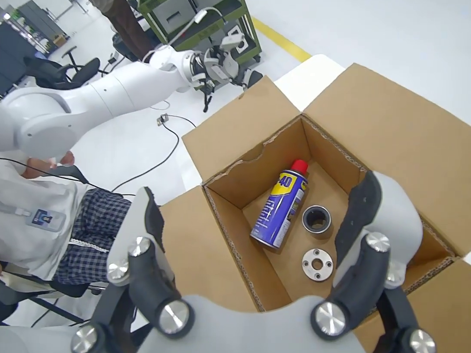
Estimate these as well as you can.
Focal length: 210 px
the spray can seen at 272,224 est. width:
62 mm
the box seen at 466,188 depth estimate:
219 mm
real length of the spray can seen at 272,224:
190 mm
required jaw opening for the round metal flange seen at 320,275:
57 mm
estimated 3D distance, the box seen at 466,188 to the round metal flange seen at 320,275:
268 mm
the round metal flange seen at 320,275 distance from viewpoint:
383 mm
